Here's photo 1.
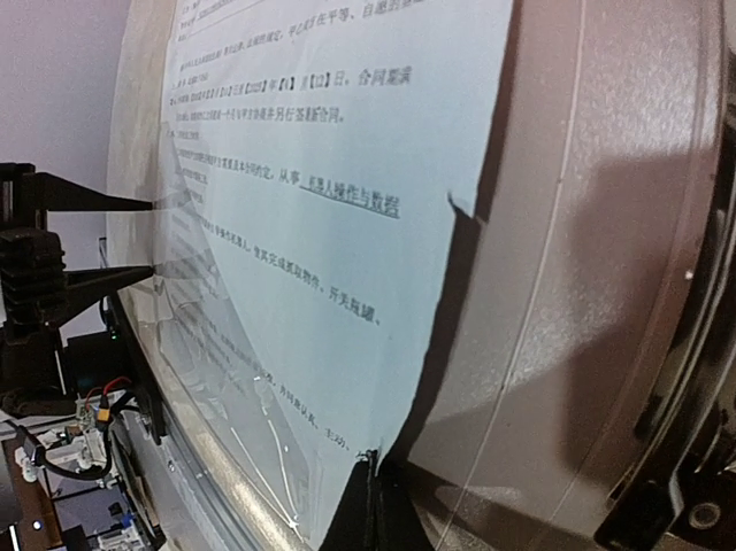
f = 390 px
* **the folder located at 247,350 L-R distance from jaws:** 1.8 inches left
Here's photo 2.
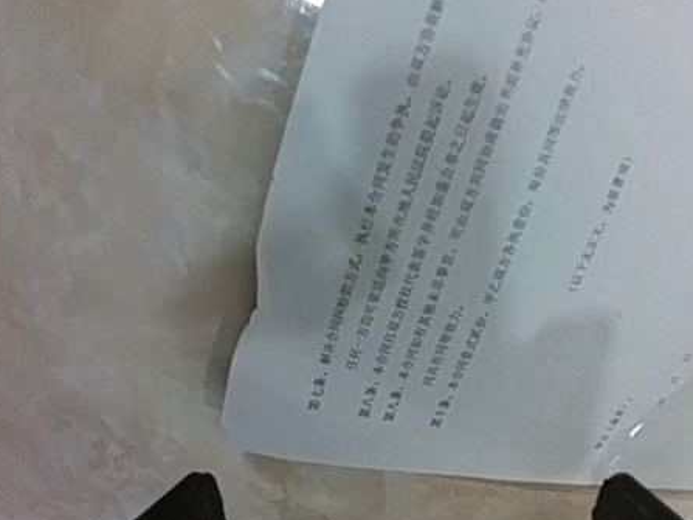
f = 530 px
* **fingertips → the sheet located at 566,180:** 4.1 inches
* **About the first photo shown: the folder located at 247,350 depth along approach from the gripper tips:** 2.1 inches
